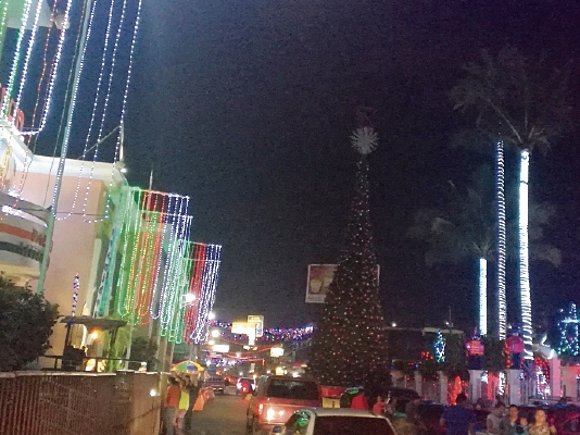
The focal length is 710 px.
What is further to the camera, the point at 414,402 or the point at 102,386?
the point at 414,402

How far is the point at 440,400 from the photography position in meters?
37.8

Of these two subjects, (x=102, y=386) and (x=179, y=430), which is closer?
(x=102, y=386)

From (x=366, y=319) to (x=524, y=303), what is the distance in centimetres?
1026

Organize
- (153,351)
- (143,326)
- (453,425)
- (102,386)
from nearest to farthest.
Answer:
(102,386), (453,425), (153,351), (143,326)

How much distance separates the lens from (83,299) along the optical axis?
31.8m

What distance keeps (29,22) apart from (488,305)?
40.7 metres

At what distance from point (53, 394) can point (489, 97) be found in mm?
27294

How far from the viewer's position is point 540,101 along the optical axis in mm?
30814

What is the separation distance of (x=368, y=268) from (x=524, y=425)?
90.5 feet

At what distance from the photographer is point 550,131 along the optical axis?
3105 cm

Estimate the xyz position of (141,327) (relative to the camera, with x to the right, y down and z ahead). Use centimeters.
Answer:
(-1073, 798, 5176)

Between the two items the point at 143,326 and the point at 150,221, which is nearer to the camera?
the point at 150,221

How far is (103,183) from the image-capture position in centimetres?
3317

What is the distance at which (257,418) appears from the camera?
1945 centimetres

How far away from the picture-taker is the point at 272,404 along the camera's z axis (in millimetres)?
18602

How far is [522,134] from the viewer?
3159 centimetres

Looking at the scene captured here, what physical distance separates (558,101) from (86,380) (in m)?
26.2

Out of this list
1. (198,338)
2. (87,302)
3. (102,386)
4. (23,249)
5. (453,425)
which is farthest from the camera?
(198,338)

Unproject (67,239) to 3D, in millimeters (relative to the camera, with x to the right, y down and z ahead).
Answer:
(-10052, 1004, 32347)

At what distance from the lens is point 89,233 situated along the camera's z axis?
107 feet

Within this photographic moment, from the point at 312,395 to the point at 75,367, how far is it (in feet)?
22.8

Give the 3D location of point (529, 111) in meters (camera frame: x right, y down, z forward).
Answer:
(10.71, -4.74, 31.33)
